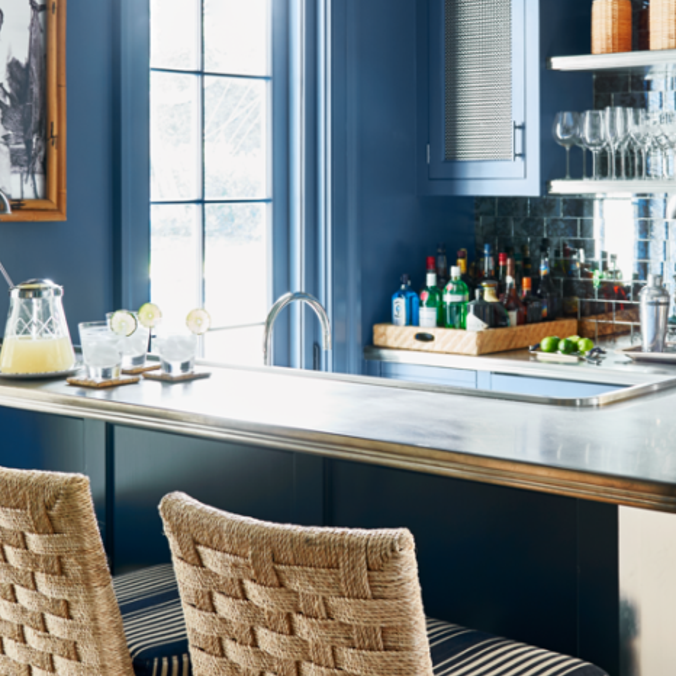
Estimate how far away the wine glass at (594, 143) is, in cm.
446.5
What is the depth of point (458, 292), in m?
4.715
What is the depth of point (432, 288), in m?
4.719
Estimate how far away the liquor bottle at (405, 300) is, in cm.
473.8
